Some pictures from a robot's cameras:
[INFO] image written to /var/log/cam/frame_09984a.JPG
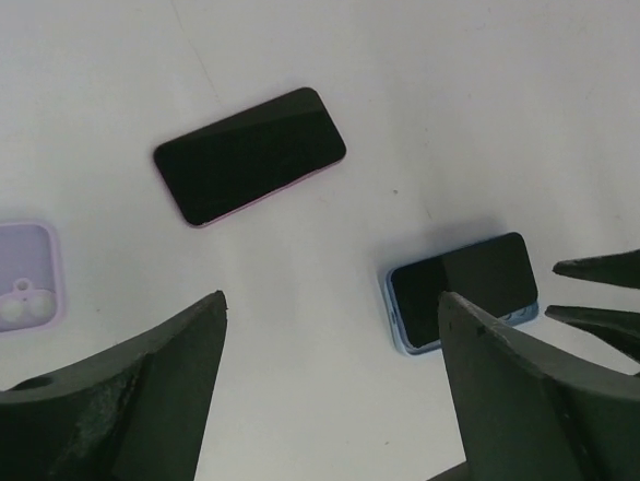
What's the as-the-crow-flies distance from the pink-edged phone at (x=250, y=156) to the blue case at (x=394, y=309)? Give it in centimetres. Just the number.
17
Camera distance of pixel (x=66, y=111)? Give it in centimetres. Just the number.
32
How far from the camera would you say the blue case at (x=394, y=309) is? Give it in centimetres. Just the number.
36
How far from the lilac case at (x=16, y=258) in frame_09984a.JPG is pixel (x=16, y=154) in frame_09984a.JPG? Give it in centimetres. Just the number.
7
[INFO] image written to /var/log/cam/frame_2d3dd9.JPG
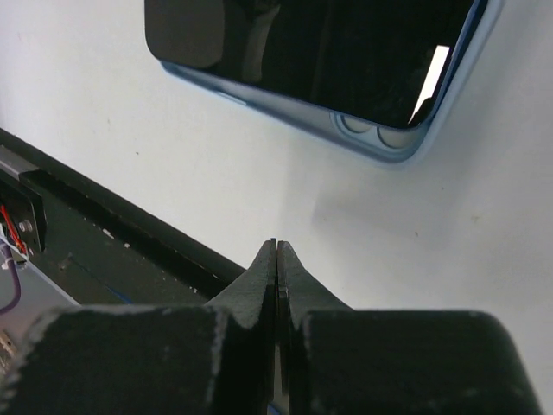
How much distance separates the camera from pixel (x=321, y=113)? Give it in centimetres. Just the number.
15
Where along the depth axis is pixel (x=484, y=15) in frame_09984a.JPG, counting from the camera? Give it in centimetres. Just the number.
44
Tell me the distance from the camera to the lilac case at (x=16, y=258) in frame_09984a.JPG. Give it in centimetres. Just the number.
30
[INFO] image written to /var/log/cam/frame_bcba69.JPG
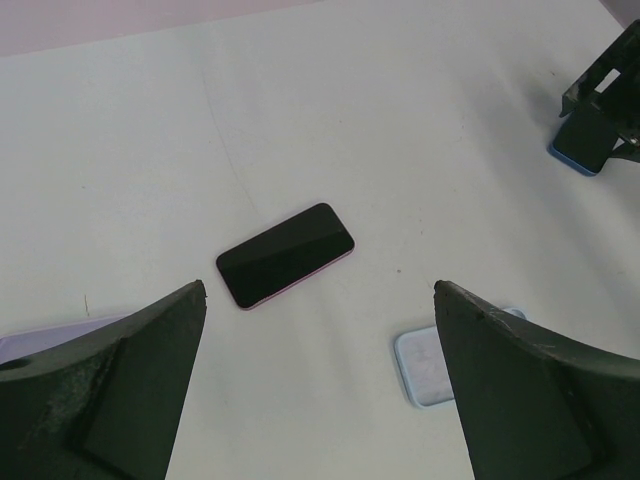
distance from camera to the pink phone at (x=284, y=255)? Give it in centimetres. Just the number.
44
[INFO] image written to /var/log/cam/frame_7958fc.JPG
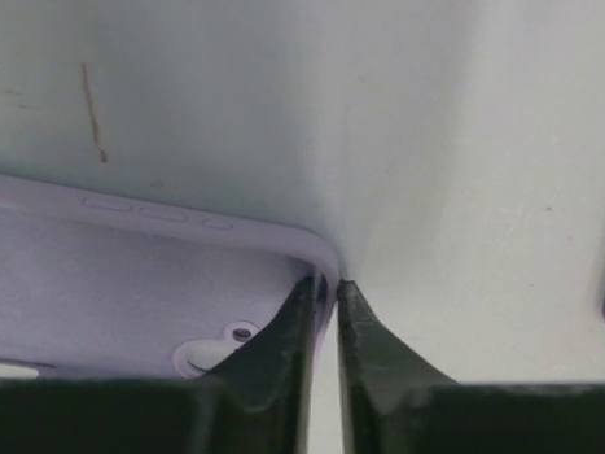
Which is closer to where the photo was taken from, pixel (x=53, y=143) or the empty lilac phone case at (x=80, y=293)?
pixel (x=53, y=143)
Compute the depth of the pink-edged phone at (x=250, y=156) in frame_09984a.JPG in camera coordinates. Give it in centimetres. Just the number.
35
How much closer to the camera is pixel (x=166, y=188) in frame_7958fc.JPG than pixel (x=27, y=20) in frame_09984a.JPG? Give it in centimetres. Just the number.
19
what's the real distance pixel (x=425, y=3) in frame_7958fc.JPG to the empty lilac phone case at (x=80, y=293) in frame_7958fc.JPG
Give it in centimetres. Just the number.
13
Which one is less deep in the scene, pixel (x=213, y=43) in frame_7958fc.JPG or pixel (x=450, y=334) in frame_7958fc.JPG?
pixel (x=213, y=43) in frame_7958fc.JPG
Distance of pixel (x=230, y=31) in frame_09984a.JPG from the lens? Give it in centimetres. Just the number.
36
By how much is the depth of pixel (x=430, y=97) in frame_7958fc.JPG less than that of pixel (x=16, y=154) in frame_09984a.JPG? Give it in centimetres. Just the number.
19
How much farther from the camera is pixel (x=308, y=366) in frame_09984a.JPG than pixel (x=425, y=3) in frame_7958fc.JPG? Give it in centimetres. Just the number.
23
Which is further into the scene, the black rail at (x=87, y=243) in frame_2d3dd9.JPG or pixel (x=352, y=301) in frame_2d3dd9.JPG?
black rail at (x=87, y=243) in frame_2d3dd9.JPG
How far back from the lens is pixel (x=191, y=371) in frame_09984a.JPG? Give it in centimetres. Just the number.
11
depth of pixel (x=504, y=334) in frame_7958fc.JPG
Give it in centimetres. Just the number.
16
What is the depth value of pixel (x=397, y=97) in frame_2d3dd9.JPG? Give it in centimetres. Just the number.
12
